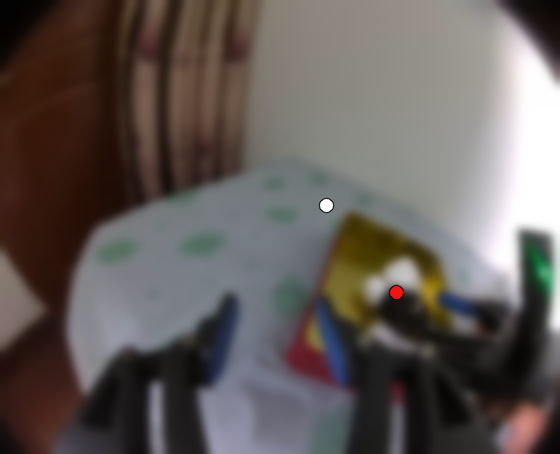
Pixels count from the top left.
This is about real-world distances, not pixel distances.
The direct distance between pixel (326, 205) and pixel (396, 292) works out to 258 mm.
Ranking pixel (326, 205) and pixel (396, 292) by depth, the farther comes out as pixel (326, 205).
